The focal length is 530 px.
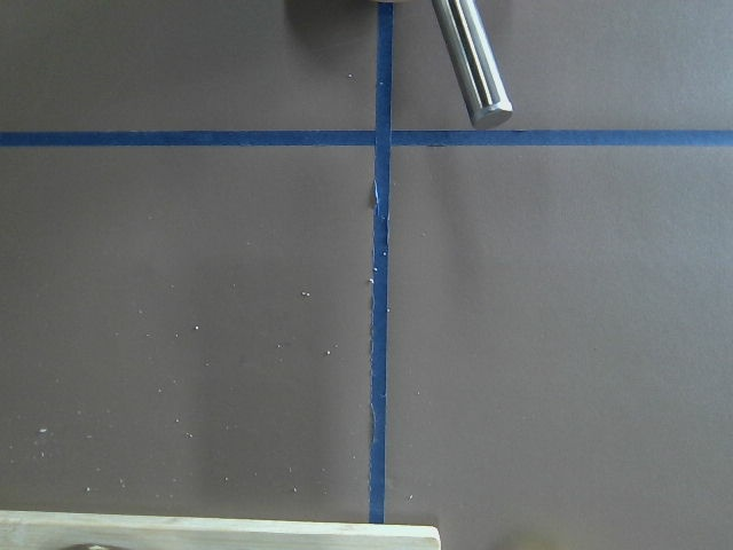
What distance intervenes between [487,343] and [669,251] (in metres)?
0.13

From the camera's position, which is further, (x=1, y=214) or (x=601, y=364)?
(x=1, y=214)

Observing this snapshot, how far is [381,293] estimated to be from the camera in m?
0.35

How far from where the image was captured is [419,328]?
13.75 inches

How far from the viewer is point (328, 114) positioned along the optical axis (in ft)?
1.16

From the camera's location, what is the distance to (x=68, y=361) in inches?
14.32

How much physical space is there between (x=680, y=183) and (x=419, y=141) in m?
0.17

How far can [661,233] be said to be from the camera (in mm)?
341

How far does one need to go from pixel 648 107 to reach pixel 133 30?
1.138 feet

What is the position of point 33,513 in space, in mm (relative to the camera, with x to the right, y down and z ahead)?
(-229, 165, 361)

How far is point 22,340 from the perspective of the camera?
36.6 centimetres

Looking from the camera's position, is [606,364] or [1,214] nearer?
[606,364]

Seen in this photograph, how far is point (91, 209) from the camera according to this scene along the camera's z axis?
1.189ft

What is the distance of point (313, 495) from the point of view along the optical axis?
1.160 feet

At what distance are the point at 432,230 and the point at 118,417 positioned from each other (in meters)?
0.25

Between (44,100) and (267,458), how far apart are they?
0.951 feet

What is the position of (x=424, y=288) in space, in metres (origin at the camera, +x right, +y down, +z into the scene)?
(0.037, 0.010, 0.349)

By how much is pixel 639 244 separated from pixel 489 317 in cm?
10.7

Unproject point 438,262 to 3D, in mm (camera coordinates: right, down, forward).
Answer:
(46, -7, 349)

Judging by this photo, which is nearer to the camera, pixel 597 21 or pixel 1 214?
pixel 597 21

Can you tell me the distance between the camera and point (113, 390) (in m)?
0.36
